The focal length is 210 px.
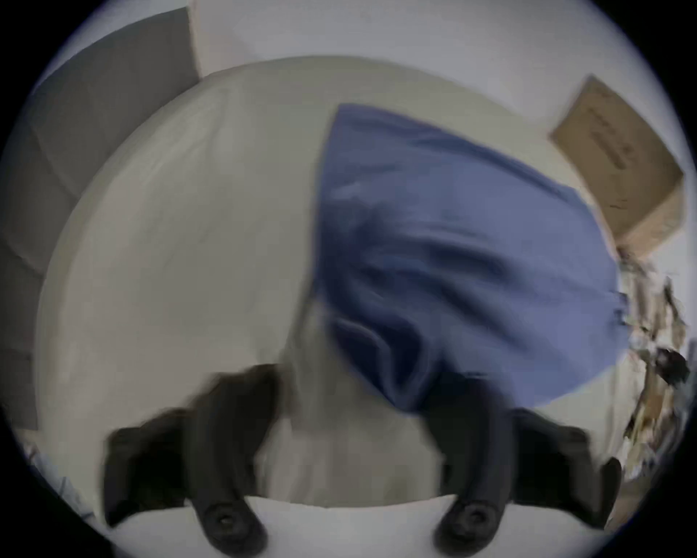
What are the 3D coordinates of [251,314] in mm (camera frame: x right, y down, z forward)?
(-55, 20, 109)

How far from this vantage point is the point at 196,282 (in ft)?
0.36

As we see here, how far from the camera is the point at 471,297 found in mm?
134

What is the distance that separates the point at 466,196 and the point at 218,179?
22.5 centimetres

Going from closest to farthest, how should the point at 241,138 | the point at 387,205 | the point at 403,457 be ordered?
the point at 403,457, the point at 387,205, the point at 241,138

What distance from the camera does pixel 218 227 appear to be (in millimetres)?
127

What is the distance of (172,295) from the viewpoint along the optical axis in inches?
4.14

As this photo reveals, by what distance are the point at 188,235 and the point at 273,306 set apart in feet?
0.30

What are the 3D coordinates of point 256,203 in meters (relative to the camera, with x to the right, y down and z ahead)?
(-0.068, -0.056, 0.137)

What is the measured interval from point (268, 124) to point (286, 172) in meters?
0.10

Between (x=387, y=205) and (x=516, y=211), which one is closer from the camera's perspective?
(x=387, y=205)

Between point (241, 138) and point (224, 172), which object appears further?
point (241, 138)

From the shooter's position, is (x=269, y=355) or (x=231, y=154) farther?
(x=231, y=154)

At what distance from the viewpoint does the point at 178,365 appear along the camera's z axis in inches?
3.56

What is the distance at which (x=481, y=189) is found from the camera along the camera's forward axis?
171 mm

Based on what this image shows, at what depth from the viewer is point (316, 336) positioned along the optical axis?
0.11 metres

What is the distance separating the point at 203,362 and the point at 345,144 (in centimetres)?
21.2

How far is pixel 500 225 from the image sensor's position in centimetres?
15.7

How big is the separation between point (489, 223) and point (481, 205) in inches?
0.84

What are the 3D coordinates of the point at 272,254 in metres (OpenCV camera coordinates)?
(-0.048, -0.016, 0.123)

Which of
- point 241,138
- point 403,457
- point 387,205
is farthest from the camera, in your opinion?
point 241,138

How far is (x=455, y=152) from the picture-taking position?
0.19 m

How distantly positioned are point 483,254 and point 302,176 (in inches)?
6.21
